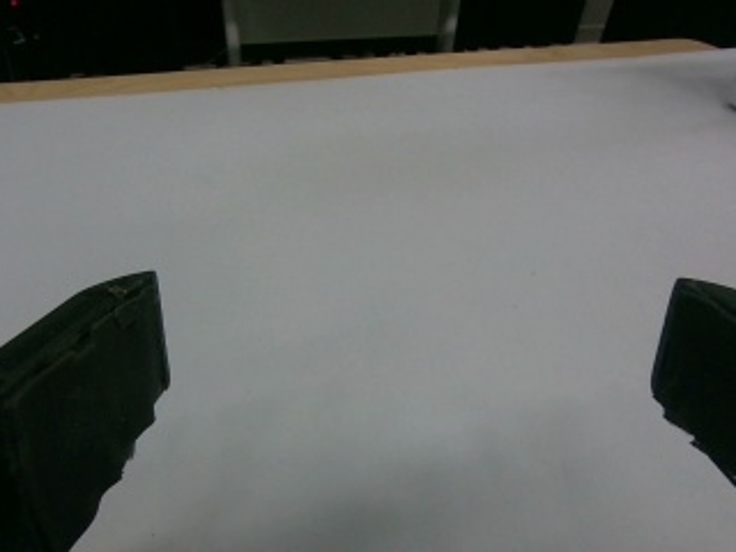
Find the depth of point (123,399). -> about 2.9 inches
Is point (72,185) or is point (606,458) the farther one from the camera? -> point (72,185)
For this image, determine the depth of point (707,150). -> about 13.5 inches
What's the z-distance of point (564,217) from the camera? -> about 10.6 inches
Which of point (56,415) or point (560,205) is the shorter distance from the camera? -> point (56,415)
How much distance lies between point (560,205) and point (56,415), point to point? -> about 10.5 inches
